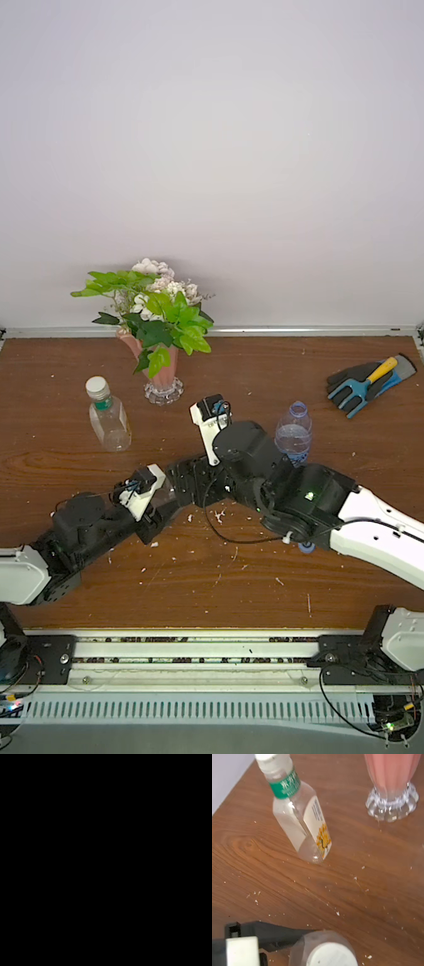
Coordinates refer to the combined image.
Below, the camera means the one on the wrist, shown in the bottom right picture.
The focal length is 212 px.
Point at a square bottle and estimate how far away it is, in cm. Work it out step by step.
Position in the image: (298, 815)
Endpoints: (273, 813), (313, 788)
Size in pixels = sqrt((313 - 273)**2 + (813 - 788)**2) = 47 px
Actual size ~ 6.9 cm
Depth = focal length * actual size / size in pixels = 212 * 6.9 / 47 = 31.1 cm
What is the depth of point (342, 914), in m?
0.361
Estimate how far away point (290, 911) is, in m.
0.394
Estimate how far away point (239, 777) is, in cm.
67.9
